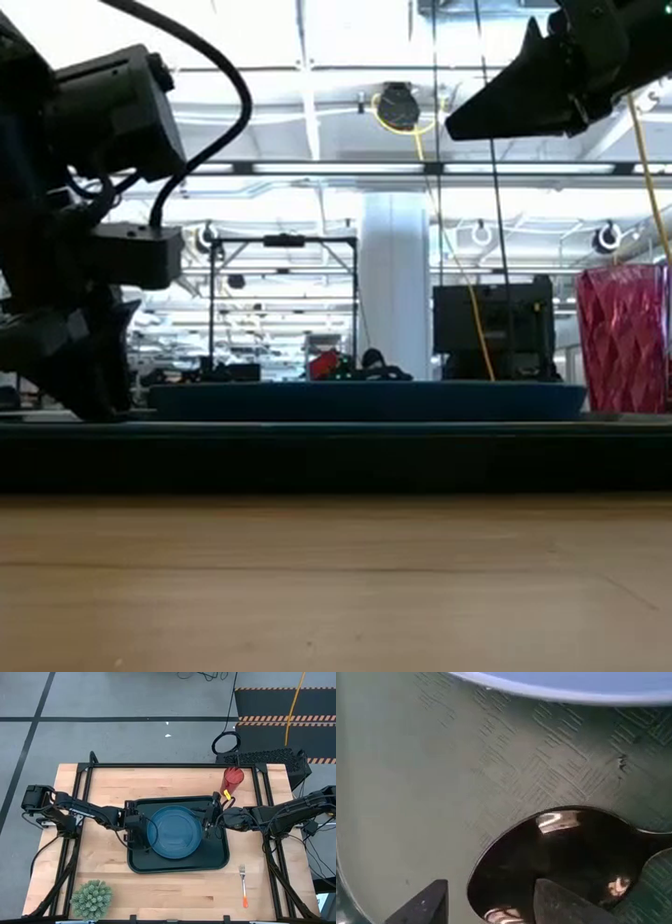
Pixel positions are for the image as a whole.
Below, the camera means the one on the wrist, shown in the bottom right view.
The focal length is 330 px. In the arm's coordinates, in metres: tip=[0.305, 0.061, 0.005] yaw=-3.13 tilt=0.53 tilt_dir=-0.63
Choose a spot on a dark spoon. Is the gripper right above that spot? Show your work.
Dark spoon: at (584, 848)
Where the gripper would land: (512, 889)
Error right in the picture ≈ 0.026 m
Error up in the picture ≈ 0.017 m
Picture right, in the arm's axes = (cos(yaw), sin(yaw)) = (cos(-3.13), sin(-3.13)) = (-1.000, -0.012)
Picture up, in the arm's axes = (-sin(yaw), cos(yaw)) = (0.012, -1.000)
Move = error right · picture right + error up · picture up = 0.026 · (-1.000, -0.012) + 0.017 · (0.012, -1.000) = (-0.026, -0.017) m
Target = tip + move = (0.305, 0.061) + (-0.026, -0.017) = (0.279, 0.044) m
Length of the move = √((-0.026)² + (-0.017)²) = 0.031 m
Lined up (within 0.02 m)? 0.031 ≥ 0.02, so no
